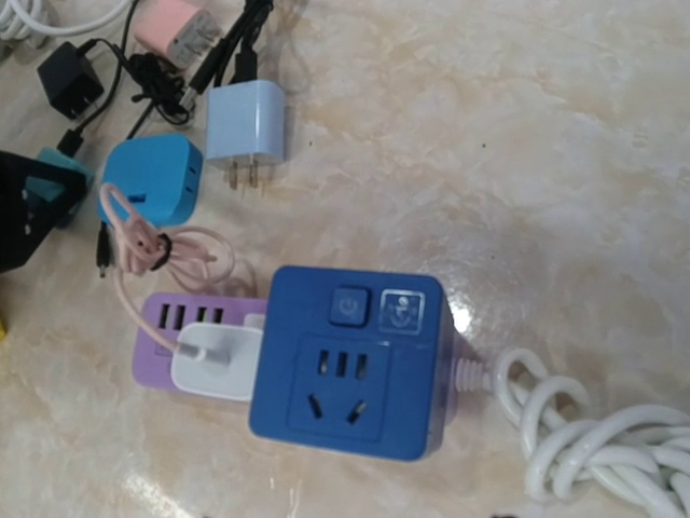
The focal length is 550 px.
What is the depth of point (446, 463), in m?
0.238
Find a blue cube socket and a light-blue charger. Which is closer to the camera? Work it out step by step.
Blue cube socket: pixel (353, 372), depth ≈ 17.2 cm
Light-blue charger: pixel (154, 169), depth ≈ 31.9 cm
Comparison: 17.2 < 31.9
Answer: blue cube socket
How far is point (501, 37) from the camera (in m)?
0.293
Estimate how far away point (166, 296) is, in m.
0.273
